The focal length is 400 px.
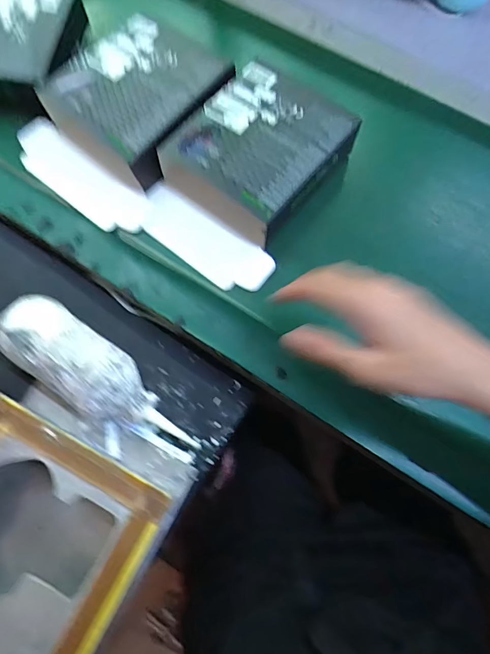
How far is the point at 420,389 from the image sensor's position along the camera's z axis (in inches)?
10.72

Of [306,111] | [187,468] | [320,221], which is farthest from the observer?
[320,221]

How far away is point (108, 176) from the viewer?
500 mm

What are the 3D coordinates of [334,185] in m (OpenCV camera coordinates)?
(0.111, -0.174, 0.495)

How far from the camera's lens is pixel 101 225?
48.0 cm

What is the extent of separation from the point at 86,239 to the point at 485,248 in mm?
474

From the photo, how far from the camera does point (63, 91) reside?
18.60 inches

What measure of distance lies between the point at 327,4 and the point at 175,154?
37.6 centimetres

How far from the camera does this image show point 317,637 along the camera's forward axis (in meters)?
0.40

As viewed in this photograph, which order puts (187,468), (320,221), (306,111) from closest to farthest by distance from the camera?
(187,468) < (306,111) < (320,221)

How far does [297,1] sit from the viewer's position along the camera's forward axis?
0.58 metres

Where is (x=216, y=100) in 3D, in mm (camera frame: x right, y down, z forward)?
(-33, -261, 463)

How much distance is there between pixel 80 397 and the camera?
38.6 cm

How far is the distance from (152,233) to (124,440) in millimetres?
241

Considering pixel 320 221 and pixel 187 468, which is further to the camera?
pixel 320 221

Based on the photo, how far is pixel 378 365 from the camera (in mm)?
278

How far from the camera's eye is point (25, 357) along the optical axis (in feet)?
1.29

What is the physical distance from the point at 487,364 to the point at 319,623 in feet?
1.06

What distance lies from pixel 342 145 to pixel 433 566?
0.51 m

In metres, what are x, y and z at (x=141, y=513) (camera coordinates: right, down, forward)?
(-0.091, 0.164, 0.353)

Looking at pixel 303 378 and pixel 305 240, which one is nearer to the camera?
pixel 303 378

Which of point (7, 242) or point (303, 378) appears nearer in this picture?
point (303, 378)

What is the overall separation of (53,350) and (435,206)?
467mm
